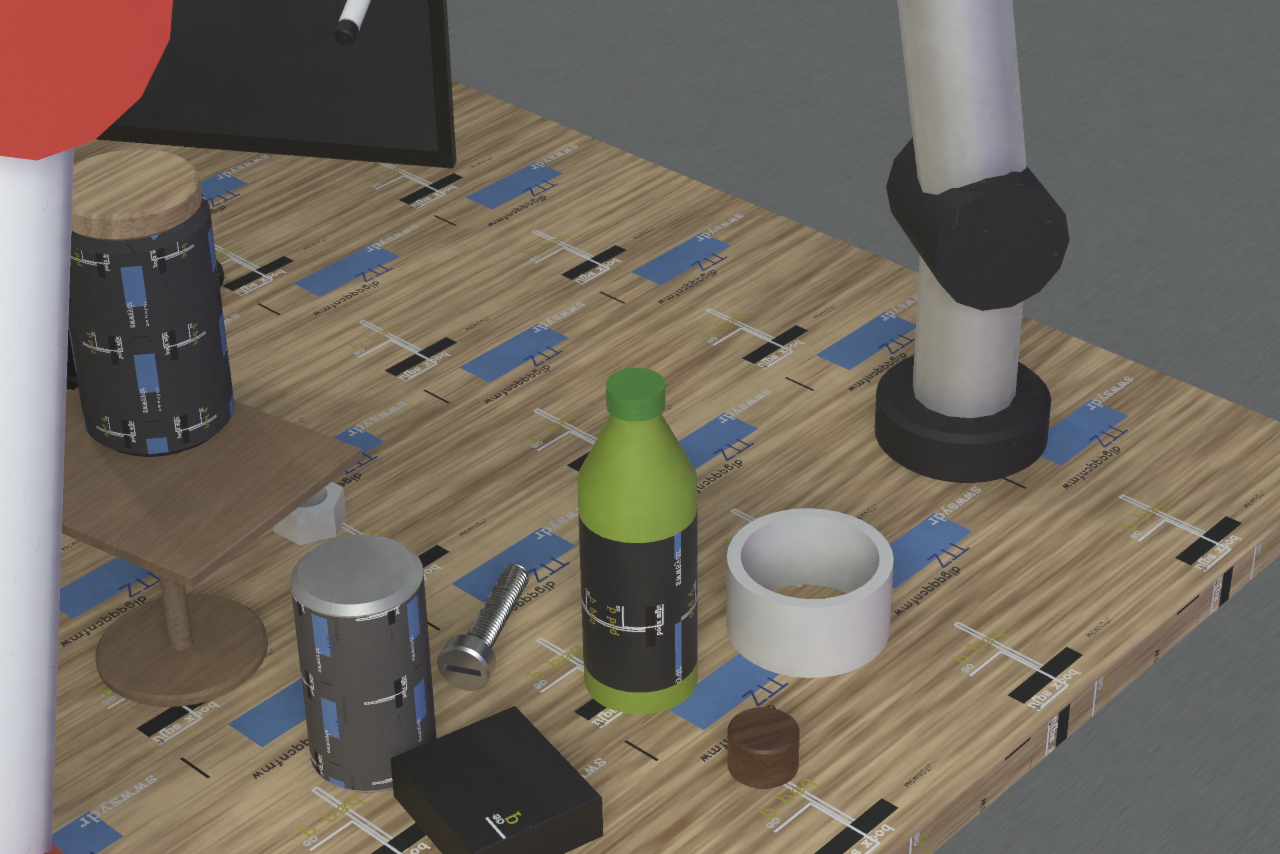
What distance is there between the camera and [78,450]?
1.31 metres

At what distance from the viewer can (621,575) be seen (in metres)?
1.27

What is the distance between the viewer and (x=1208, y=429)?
1.54m

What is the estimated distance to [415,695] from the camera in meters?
1.25

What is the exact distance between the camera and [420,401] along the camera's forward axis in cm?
158.3

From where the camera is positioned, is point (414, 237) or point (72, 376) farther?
point (414, 237)

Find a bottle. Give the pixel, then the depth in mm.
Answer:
(638, 554), 1266 mm

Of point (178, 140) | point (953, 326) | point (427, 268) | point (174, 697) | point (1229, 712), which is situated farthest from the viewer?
point (1229, 712)

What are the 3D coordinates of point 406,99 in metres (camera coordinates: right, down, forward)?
(-0.143, -0.201, 1.525)

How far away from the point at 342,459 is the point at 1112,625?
0.44 metres

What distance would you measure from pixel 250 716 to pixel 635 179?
639 mm

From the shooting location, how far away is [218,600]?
55.11 inches

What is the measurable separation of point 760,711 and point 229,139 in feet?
1.77

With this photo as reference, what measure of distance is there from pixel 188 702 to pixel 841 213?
220.3 centimetres

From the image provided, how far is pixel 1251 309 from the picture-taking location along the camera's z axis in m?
3.20

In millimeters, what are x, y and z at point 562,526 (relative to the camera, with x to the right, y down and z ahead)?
(-46, 59, 1468)

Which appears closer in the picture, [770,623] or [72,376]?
[770,623]

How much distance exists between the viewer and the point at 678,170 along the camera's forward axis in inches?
139.34
